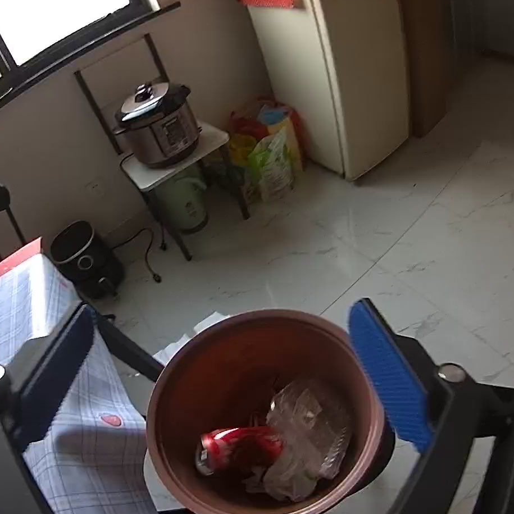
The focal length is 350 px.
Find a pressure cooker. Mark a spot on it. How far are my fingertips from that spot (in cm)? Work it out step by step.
Where the fingertips would meet: pixel (221, 302), depth ≈ 12.9 cm
Pressure cooker: pixel (156, 121), depth ≈ 112.2 cm
Ahead = object depth - fingertip depth = 112.2 - 12.9 = 99.3 cm
Right of the fingertips ≈ -20.7 cm
Down from the fingertips ≈ -32.4 cm
Distance = √(ahead² + right² + down²) = √(99.3² + (-20.7)² + (-32.4)²) = 106.5 cm
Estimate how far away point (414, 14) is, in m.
1.16
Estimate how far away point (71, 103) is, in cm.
130.2
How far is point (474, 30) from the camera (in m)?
1.83
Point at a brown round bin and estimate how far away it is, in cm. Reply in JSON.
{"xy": [224, 377], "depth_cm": 42.1}
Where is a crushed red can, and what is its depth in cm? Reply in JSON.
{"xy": [243, 447], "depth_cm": 34.3}
